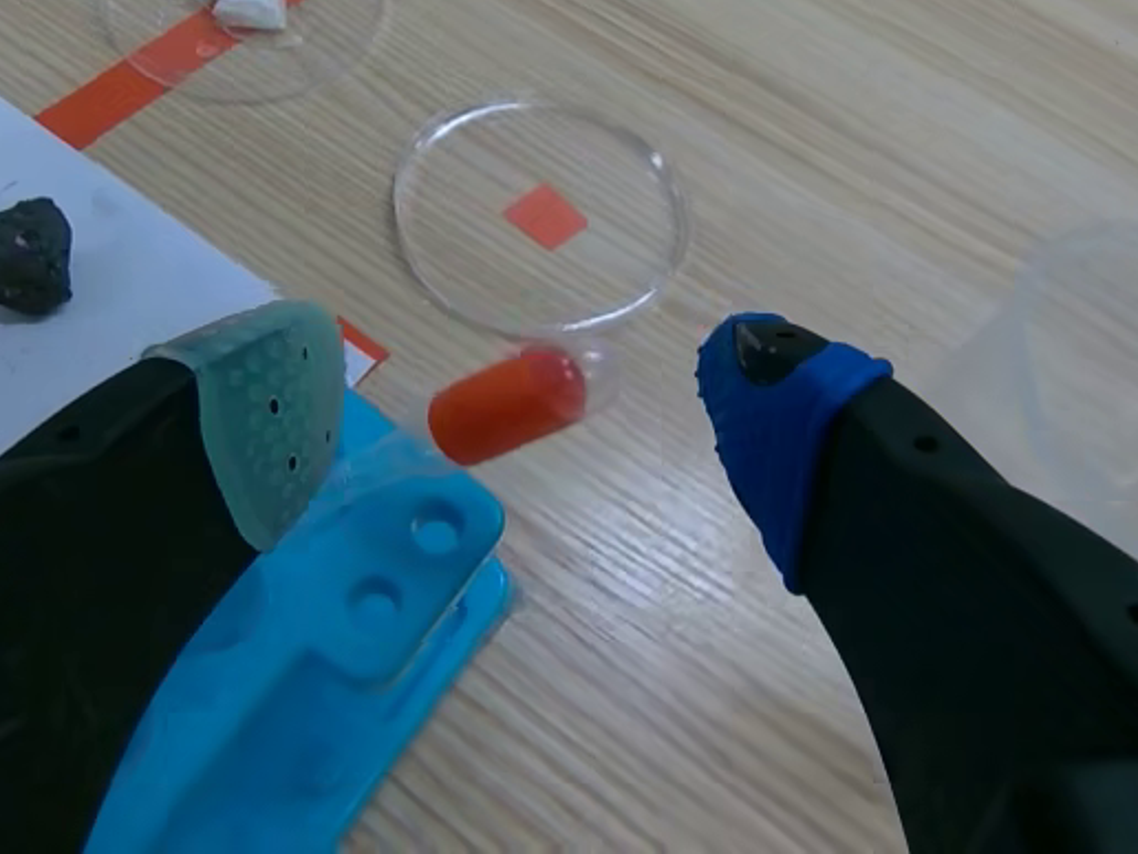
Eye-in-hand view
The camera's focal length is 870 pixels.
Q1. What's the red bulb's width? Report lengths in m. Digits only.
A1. 0.012

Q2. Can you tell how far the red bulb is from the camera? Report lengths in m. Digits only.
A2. 0.118

